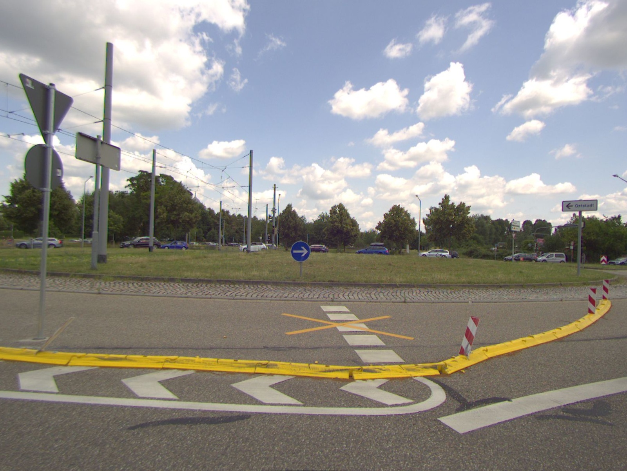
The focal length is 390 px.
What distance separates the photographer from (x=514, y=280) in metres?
12.2

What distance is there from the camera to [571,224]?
218 ft

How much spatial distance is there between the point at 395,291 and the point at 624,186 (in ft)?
167

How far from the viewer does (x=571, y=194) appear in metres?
16.5

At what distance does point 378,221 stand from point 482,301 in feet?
209

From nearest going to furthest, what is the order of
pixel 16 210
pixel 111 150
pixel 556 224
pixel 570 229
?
pixel 111 150 < pixel 16 210 < pixel 570 229 < pixel 556 224

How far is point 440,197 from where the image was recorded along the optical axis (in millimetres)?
66078

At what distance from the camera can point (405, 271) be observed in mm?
12486

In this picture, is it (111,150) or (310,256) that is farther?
(310,256)

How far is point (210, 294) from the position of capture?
8332mm

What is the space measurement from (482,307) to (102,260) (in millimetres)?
13909

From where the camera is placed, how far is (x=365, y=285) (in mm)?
9926

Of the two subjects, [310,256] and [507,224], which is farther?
[507,224]

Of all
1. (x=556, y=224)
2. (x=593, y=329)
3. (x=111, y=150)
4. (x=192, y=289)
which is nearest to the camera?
(x=593, y=329)

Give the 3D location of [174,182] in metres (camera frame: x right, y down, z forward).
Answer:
(-24.15, -8.77, 66.89)

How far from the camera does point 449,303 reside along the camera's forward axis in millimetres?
8302

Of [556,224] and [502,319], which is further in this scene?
[556,224]

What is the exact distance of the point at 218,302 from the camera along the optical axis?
7604 mm

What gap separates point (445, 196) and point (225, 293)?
207 ft

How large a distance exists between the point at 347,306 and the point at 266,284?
8.92 feet

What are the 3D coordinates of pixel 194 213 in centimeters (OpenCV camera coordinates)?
(-2081, -362, 6750)

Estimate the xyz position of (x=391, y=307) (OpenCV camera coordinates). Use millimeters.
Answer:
(1524, 1367, 7572)

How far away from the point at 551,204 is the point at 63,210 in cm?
5909
